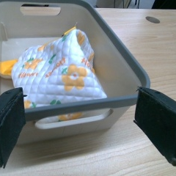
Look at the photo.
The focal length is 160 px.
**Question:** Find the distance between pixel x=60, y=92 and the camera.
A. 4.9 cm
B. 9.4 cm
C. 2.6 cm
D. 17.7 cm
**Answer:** D. 17.7 cm

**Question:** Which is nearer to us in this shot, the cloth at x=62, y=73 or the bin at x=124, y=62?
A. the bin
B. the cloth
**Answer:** B. the cloth

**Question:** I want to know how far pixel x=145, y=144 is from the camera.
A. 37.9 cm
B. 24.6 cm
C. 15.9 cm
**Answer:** B. 24.6 cm

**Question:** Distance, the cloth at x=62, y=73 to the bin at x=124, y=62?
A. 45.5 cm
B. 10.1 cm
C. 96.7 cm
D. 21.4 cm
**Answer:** B. 10.1 cm

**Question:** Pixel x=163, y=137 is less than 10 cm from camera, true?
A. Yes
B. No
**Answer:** A. Yes

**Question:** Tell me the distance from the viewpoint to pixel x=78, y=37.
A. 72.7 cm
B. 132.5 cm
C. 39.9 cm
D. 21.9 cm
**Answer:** D. 21.9 cm

